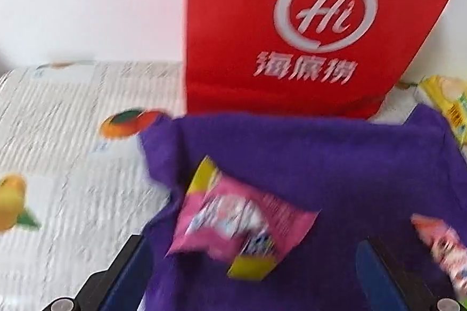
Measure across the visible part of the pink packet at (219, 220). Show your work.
Physical size ≈ 8.3 cm
Opposite edges: (184, 202), (285, 255)
Size in the image = √((285 - 184)² + (255 - 202)²) = 114 px
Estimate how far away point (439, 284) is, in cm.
24.4
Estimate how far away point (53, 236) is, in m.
0.24
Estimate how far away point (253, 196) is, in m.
0.23
